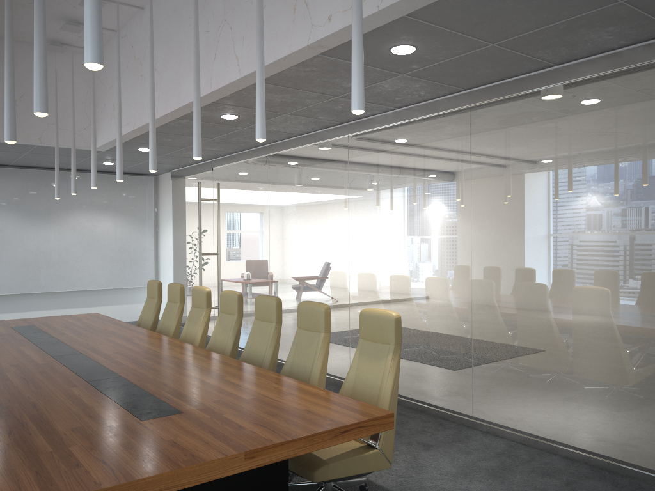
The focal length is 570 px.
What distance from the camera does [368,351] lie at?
4.57m

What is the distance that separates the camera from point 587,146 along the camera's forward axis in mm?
4883

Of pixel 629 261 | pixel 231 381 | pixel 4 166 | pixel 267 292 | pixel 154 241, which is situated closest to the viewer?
pixel 231 381

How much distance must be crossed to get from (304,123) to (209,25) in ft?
6.39

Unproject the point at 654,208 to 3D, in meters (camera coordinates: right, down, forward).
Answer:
(2.57, -0.29, 4.46)

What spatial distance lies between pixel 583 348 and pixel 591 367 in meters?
0.18

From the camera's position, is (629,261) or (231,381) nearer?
(231,381)

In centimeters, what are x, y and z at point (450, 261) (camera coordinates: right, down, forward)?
(133, 17, 611)

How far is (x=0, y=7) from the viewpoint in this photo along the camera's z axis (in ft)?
23.8

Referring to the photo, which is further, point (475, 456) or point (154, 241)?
point (154, 241)

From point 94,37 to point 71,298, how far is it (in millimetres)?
10960

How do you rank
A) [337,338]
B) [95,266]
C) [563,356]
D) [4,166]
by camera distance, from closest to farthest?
[563,356] → [337,338] → [4,166] → [95,266]

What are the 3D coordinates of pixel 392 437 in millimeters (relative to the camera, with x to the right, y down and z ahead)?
(483, 1429, 4218)

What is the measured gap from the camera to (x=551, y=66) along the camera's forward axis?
5.09m

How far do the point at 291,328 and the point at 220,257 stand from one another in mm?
2567

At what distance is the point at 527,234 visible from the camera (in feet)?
17.6

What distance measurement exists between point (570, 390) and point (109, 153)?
318 inches

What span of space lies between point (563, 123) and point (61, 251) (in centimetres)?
1010

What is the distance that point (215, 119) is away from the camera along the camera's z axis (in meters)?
7.13

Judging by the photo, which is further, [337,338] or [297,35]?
[337,338]

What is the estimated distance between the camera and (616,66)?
4654 mm

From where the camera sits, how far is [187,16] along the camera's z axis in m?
6.25

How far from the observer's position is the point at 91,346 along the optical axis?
5838 mm
